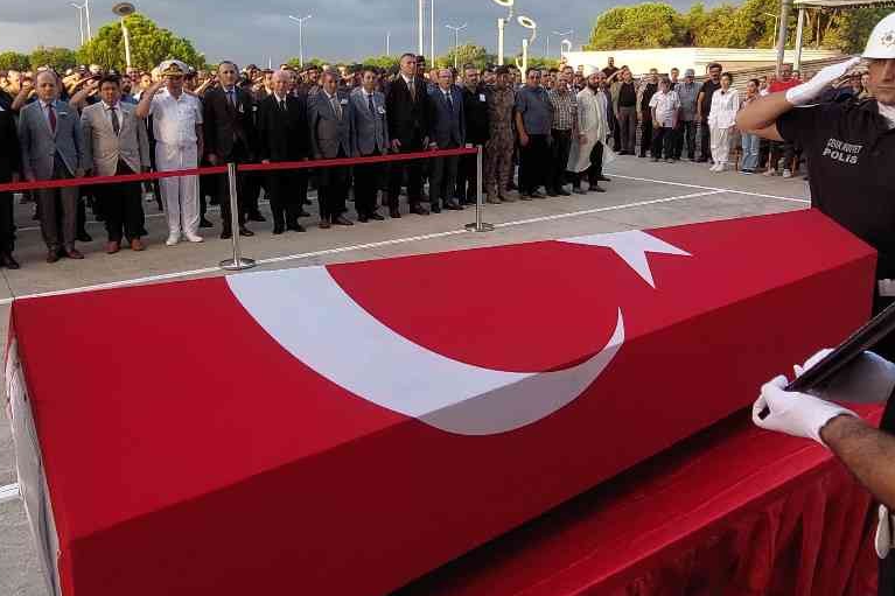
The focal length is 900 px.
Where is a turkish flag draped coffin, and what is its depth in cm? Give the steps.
Pixel: (373, 420)
Edge pixels: (37, 539), (867, 256)
Span in pixels = √((867 - 37)² + (539 - 256)²) = 877 px
True span ≈ 110.3 cm
Distance from the camera = focal length × true span / span in pixels = 900 × 110.3 / 877 = 113.2 cm
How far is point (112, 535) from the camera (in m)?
0.850
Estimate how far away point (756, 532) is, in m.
1.451
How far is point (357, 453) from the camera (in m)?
1.037
